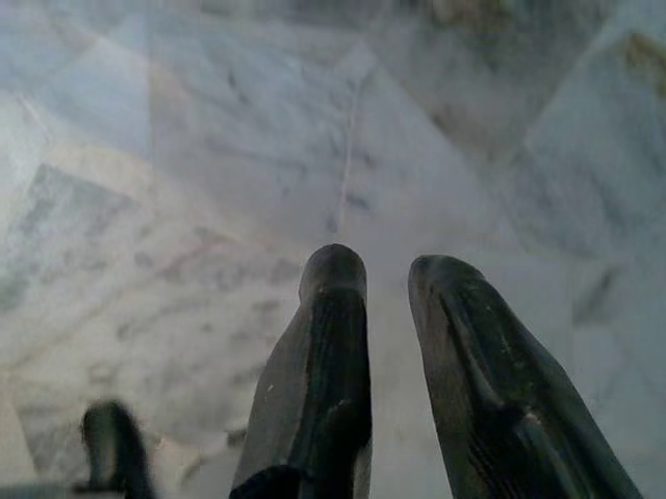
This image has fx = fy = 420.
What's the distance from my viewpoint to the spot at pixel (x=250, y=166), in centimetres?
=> approximately 67.8cm
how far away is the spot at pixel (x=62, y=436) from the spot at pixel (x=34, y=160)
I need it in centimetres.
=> approximately 43.3cm
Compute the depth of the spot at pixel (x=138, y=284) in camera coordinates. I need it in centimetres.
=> approximately 64.9cm
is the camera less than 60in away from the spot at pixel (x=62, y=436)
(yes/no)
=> yes
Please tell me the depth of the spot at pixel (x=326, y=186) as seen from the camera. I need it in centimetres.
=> approximately 67.7cm
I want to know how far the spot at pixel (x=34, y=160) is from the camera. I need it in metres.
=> approximately 0.679m
